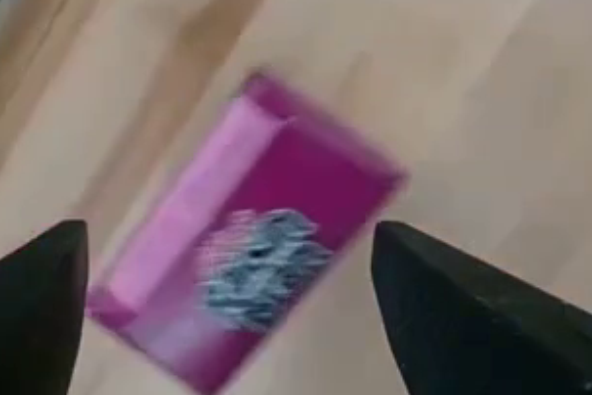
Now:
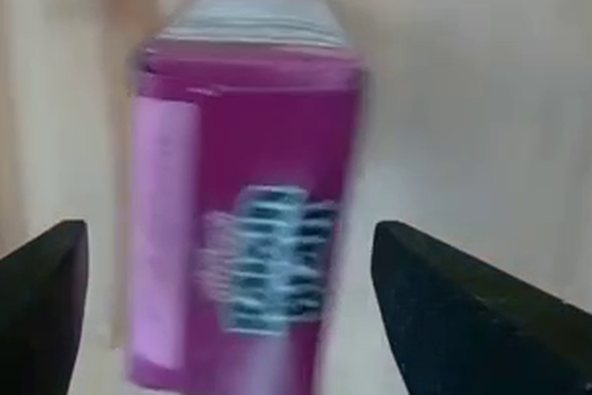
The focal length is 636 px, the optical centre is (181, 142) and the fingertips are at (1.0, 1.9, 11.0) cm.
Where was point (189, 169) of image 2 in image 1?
[244, 169]
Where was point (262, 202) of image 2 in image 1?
[280, 224]
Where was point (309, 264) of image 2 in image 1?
[285, 286]
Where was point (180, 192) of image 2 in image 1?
[227, 182]
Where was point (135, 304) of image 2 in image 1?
[138, 244]
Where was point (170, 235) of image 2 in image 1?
[201, 209]
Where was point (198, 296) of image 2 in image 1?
[188, 266]
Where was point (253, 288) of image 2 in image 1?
[233, 282]
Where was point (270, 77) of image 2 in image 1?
[339, 140]
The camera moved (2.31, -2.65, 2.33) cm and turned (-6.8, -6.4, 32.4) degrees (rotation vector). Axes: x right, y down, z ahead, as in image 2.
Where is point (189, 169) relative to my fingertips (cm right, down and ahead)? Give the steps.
Match in image 1: (244, 169)
Lens distortion: small
With the camera's turn undone = (244, 169) rotated by (6.8, 6.4, -32.4) degrees = (297, 38)
Parallax in y = 38 − 169 = -131 px
Pixels from centre = 38 − 142 = -104 px
Depth = (focal length × move down − pixels from centre × move ahead) / parallax = (636 × (-2.65) − (-104) × 2.33) / (-131) = (-1685.4 − (-242.32)) / (-131) = -1443.08 / (-131) = 11.0 cm
Right of the camera = (x − centre x) × depth / focal length = (189 − 181) × 11.0 / 636 = 0.1 cm
Down from the camera = (y − centre y) × depth / focal length = (169 − 142) × 11.0 / 636 = 0.5 cm
From the fingertips = (right, down, depth) − fingertips = (0.1, 0.5, 11.0) − (1.0, 1.9, 11.0) = (-0.9, -1.4, 0.0) cm
Between the fingers? maybe
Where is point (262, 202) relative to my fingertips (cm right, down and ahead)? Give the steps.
Match in image 1: (280, 224)
Lens distortion: small
With the camera's turn undone = (280, 224) rotated by (6.8, 6.4, -32.4) degrees = (359, 66)
Parallax in y = 66 − 202 = -136 px
Pixels from centre = 66 − 142 = -76 px
Depth = (focal length × move down − pixels from centre × move ahead) / parallax = (636 × (-2.65) − (-76) × 2.33) / (-136) = (-1685.4 − (-177.08)) / (-136) = -1508.32 / (-136) = 11.1 cm
Right of the camera = (x − centre x) × depth / focal length = (262 − 181) × 11.1 / 636 = 1.4 cm
Down from the camera = (y − centre y) × depth / focal length = (202 − 142) × 11.1 / 636 = 1.0 cm
From the fingertips = (right, down, depth) − fingertips = (1.4, 1.0, 11.1) − (1.0, 1.9, 11.0) = (0.4, -0.9, 0.1) cm
Between the fingers? yes
